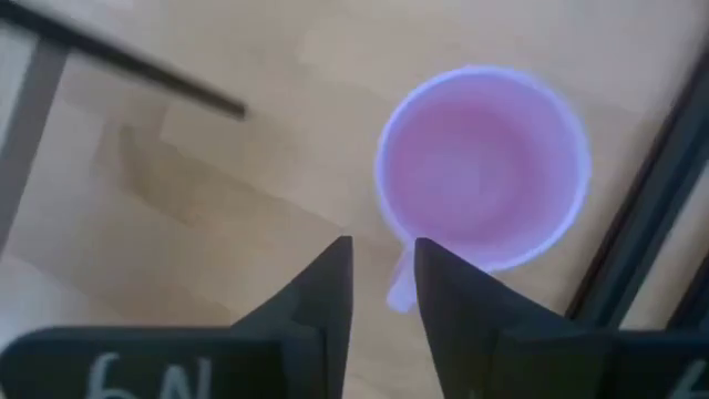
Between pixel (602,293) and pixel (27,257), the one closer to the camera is pixel (602,293).
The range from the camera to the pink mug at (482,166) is 10 inches.
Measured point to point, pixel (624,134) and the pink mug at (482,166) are 4 inches apart.
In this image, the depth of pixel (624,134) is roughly 9 inches.
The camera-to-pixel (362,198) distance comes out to 10 inches.
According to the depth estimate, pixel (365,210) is 10 inches from the camera.
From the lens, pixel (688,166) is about 9 inches away.
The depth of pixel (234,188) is 11 inches.
